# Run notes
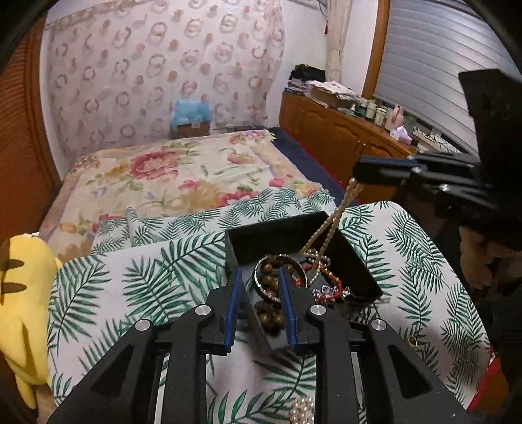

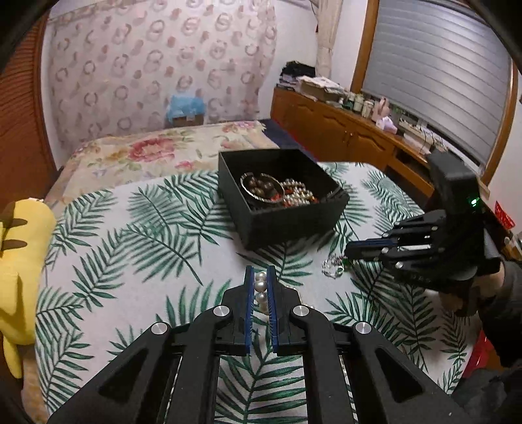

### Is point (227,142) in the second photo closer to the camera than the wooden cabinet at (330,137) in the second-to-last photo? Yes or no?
yes

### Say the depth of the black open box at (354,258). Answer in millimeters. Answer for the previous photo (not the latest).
204 millimeters

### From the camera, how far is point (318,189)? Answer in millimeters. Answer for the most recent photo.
271 millimeters

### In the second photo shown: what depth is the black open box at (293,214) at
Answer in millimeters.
199 millimeters

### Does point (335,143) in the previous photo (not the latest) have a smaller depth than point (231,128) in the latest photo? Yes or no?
no

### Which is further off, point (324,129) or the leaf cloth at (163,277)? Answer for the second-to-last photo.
point (324,129)

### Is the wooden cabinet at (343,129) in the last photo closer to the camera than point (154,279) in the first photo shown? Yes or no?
no

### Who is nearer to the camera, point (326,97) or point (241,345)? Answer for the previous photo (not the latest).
point (241,345)

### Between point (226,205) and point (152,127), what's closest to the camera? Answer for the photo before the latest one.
point (226,205)

